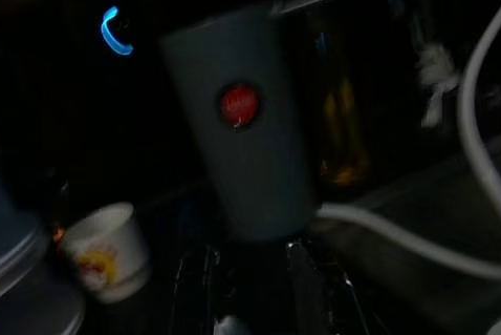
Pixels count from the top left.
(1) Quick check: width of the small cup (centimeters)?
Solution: ~7.8 centimeters.
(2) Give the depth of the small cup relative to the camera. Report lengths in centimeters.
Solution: ~44.5 centimeters.
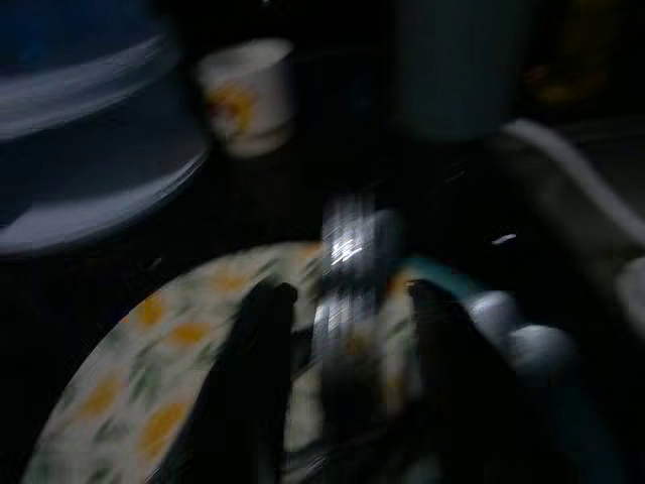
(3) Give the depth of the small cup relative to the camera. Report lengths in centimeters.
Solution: ~36.0 centimeters.
